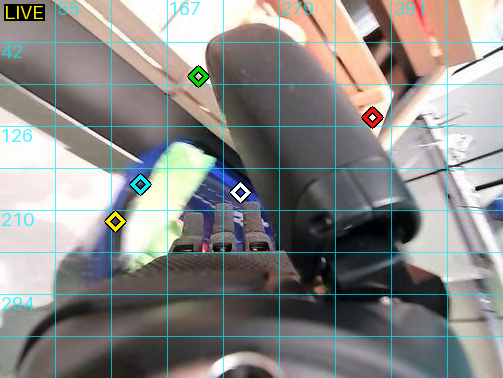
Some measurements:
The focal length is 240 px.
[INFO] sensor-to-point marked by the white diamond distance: 52.7 cm
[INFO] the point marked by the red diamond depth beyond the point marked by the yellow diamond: 27.5 cm
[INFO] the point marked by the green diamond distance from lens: 33.5 cm
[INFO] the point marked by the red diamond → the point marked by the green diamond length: 45.4 cm
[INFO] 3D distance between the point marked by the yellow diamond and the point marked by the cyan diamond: 6.4 cm
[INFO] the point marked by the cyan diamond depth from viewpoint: 34.8 cm
